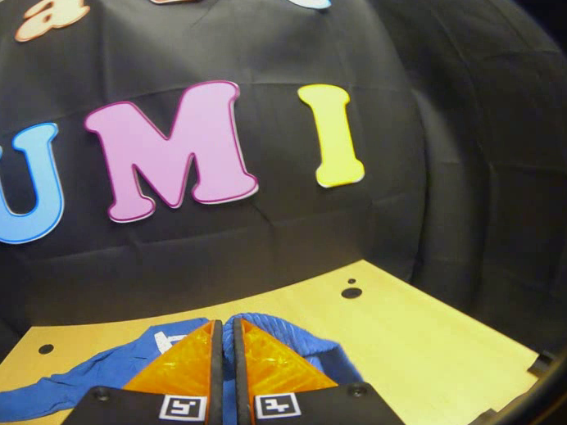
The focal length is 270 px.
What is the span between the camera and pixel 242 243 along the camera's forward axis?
0.642m

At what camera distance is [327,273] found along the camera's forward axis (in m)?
0.778

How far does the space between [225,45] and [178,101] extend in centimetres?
20.4

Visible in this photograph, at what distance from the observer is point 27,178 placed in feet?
1.291

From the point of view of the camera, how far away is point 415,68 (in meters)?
0.680

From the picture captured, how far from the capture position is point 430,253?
2.722 ft

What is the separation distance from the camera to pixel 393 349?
0.410m

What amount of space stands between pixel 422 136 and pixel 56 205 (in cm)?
108.4

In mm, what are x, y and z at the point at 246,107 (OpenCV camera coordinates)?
(-74, -268, 547)

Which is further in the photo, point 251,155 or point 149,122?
point 251,155

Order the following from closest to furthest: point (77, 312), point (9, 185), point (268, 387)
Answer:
point (268, 387) → point (9, 185) → point (77, 312)

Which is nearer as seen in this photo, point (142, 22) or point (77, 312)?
point (142, 22)

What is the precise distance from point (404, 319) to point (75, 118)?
881 millimetres

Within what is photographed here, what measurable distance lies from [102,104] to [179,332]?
0.633 meters

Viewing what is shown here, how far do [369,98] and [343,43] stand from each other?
7.97 inches

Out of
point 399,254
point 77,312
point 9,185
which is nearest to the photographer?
point 9,185

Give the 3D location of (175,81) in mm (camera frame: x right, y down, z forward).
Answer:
(-220, -332, 478)

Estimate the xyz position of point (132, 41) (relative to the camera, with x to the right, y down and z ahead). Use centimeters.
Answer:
(-31.6, -45.9, 41.0)

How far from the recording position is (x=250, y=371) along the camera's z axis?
0.086 m

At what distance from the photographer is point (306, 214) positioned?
67.6 cm

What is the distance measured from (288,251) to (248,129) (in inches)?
14.48

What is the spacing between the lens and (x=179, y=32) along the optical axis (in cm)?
45.1

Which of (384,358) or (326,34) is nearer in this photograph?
(384,358)
